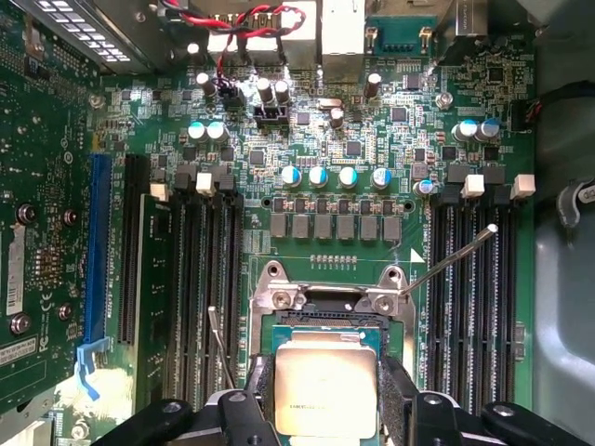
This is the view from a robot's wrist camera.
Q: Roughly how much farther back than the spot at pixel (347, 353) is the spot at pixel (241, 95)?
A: 2.6 cm.
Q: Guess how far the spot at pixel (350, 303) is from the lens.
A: 17.0 cm.
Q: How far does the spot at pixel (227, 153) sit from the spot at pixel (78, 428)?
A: 15.5 cm.
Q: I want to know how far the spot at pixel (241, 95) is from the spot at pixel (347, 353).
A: 12.5 cm.
